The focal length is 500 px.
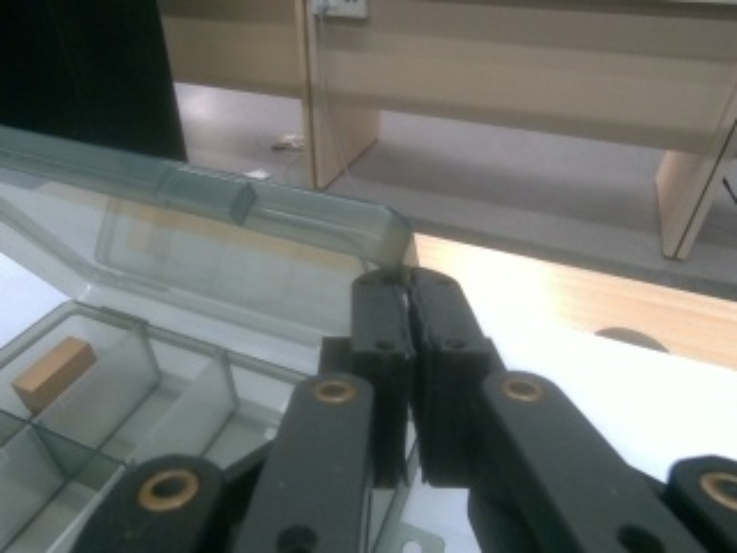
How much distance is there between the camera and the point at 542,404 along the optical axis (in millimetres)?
66

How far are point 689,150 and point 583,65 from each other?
37.2 centimetres

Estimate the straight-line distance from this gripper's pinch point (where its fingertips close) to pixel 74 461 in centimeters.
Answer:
16.7

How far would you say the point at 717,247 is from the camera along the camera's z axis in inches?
62.16

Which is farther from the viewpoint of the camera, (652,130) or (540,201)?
(540,201)

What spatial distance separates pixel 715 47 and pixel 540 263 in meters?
1.210

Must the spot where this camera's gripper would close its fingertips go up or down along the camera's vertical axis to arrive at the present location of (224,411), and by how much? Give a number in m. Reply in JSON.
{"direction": "down", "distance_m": 0.055}

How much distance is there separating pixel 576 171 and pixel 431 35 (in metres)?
0.927

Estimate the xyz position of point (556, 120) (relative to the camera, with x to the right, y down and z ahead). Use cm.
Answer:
(54.8, -45.5, 147.4)

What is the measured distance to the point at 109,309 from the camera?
0.830 ft

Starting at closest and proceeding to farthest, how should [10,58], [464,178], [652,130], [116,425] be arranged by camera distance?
[116,425], [10,58], [652,130], [464,178]

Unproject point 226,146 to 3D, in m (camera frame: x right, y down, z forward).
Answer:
(-0.632, -0.579, 2.208)

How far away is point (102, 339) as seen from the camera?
0.867 ft

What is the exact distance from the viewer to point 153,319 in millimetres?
248

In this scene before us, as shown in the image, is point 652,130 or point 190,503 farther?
point 652,130

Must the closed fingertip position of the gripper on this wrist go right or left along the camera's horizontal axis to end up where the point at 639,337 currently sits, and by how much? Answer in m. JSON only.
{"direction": "right", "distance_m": 0.169}

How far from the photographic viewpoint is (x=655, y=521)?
0.048 m

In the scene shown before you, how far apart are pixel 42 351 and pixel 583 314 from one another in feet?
1.070

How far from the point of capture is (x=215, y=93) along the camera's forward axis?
2.800 m

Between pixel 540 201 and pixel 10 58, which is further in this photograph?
pixel 540 201

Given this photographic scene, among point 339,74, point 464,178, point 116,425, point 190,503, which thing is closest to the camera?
point 190,503

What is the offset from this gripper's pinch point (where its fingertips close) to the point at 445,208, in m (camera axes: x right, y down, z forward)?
(0.266, -0.250, 1.674)

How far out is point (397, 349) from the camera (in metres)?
0.078

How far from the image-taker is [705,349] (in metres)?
0.320

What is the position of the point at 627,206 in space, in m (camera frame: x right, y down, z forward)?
(0.927, -0.252, 1.810)

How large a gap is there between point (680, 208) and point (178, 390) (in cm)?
161.7

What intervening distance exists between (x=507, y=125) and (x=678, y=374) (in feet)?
4.553
